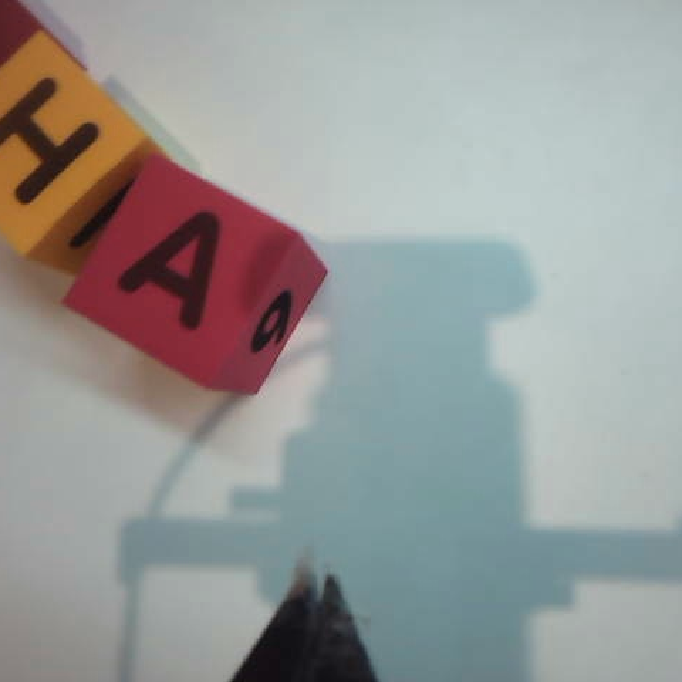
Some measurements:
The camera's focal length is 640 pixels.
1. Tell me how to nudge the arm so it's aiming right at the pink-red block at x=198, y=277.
Left 0.044 m, up 0.002 m.
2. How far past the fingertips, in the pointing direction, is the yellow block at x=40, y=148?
About 0.126 m.
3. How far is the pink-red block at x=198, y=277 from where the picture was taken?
About 0.181 m.
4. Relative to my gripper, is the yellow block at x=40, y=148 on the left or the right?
Left.
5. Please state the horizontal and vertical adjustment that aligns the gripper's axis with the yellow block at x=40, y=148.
Left 0.092 m, up 0.030 m.
